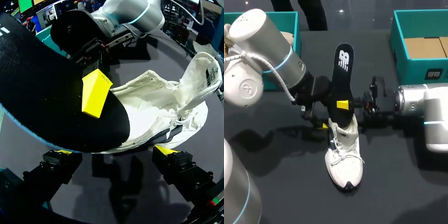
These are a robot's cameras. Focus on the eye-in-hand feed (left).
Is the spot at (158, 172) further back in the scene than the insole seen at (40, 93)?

yes

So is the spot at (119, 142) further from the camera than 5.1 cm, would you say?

yes

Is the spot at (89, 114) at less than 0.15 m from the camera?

yes

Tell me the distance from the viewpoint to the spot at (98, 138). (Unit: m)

About 0.085 m.

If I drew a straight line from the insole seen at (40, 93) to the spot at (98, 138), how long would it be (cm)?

The distance is about 5.9 cm.

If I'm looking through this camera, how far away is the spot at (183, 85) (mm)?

I'd say 112 mm.

